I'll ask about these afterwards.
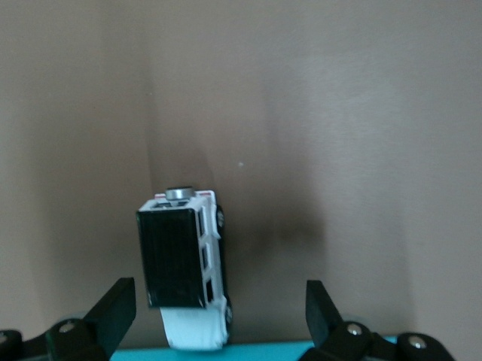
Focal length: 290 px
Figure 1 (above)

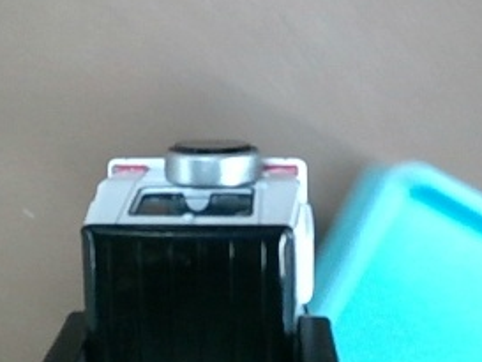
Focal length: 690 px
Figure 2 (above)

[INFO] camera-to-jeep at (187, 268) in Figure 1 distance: 189 millimeters
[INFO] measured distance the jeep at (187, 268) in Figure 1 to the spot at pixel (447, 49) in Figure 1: 232 millimeters
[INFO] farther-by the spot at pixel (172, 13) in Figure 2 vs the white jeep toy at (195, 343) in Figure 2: 214 millimeters
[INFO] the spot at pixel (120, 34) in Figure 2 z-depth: 364 millimeters
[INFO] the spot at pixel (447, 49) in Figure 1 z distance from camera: 201 millimeters
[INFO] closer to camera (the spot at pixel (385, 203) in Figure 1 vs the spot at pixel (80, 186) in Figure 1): the spot at pixel (385, 203) in Figure 1
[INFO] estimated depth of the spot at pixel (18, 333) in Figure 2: 387 millimeters
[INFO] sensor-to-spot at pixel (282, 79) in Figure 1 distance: 221 millimeters
